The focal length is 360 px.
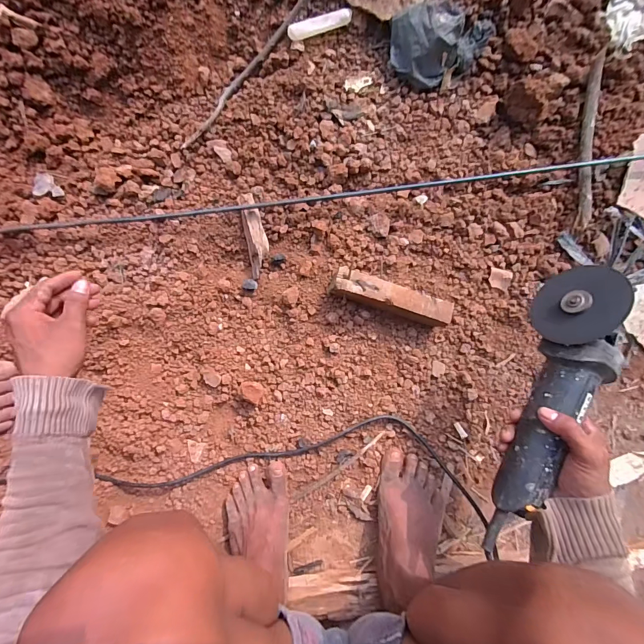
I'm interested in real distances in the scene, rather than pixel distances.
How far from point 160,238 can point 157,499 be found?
0.42 metres

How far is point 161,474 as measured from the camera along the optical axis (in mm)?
574

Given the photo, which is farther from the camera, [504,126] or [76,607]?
[504,126]

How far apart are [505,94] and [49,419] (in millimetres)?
789

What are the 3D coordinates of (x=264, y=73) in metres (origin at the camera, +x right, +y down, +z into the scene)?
(-0.095, -0.405, 0.589)

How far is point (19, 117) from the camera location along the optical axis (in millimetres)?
562

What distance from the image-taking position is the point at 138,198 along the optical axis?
0.58m

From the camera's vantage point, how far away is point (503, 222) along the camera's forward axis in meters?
0.60

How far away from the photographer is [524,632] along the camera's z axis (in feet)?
0.63

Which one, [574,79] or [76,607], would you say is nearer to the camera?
[76,607]

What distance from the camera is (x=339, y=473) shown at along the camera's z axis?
1.921ft

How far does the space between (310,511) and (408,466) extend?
0.568 ft

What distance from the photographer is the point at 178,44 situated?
0.58 metres

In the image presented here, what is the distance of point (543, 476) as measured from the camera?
400 millimetres

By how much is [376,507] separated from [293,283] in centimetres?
38.2

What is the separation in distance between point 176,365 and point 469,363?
478 mm

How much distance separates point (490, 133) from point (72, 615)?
75.4 cm

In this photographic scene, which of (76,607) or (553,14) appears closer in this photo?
(76,607)

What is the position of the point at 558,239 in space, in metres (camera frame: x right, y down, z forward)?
(0.379, -0.133, 0.596)

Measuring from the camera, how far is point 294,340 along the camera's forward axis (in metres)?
0.59

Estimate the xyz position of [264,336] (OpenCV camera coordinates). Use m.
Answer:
(-0.094, 0.024, 0.589)
